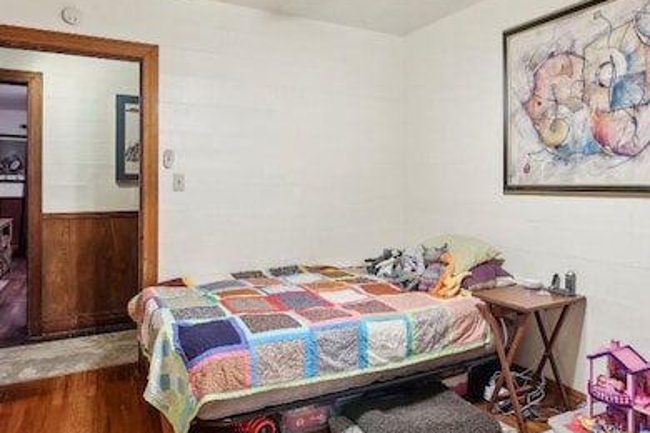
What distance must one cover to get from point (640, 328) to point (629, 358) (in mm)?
291

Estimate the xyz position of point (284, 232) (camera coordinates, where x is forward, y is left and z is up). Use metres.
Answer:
(3.76, 0.30, -0.11)

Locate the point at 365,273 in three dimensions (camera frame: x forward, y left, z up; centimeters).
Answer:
(359, -31, -41)

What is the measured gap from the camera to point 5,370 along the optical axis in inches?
134

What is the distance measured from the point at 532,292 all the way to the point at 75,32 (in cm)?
317

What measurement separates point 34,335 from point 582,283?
403cm

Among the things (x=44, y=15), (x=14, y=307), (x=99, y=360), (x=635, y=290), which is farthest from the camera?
(x=14, y=307)

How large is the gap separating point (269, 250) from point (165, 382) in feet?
5.30

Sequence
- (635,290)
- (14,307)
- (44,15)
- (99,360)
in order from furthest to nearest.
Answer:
(14,307) → (99,360) → (44,15) → (635,290)

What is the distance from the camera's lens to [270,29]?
361cm

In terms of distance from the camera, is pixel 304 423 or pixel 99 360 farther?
pixel 99 360

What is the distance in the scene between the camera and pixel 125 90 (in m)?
4.35

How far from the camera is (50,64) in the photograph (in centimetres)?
409

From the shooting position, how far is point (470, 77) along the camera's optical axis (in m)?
3.39

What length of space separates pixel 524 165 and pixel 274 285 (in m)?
1.76

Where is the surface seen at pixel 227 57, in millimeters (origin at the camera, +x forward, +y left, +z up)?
(3501, 698, 1157)

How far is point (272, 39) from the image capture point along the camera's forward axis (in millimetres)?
3626

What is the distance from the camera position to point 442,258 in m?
3.08

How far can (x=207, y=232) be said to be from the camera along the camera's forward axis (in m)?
3.49

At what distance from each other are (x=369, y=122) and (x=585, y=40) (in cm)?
183

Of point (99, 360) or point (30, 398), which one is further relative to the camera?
point (99, 360)

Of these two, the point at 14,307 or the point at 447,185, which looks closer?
the point at 447,185

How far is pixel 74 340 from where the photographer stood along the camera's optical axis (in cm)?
405
